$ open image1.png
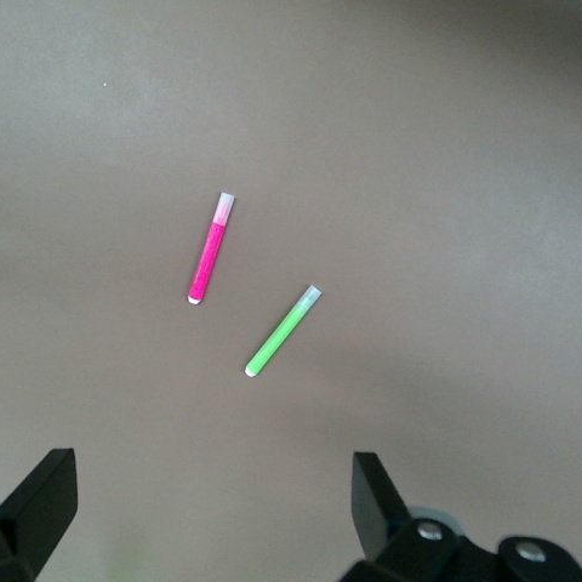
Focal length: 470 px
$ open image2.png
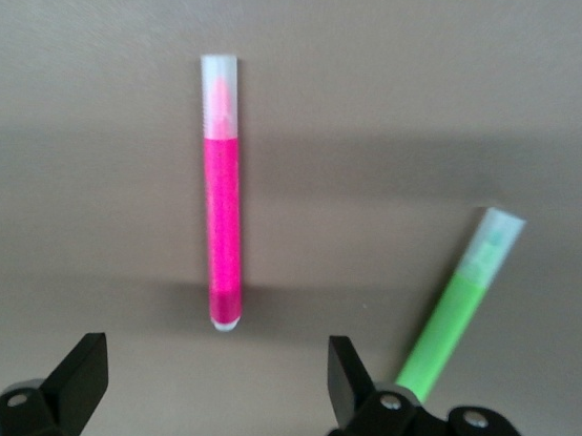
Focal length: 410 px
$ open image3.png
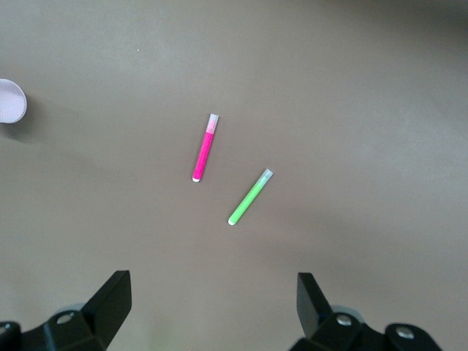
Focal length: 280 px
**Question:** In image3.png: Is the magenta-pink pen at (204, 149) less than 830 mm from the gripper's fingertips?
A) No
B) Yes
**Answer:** B

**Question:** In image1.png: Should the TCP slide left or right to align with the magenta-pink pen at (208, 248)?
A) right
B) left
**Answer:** B

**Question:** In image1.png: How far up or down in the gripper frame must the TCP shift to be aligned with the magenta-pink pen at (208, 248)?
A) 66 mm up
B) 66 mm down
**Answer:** A

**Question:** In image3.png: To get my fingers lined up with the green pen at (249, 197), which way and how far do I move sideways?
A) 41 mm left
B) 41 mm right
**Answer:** B

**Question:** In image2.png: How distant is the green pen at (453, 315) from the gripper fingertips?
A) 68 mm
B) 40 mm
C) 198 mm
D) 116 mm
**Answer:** D

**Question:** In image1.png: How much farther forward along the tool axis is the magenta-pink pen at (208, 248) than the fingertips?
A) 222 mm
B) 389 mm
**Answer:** B

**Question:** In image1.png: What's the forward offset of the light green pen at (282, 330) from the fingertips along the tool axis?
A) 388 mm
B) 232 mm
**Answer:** A

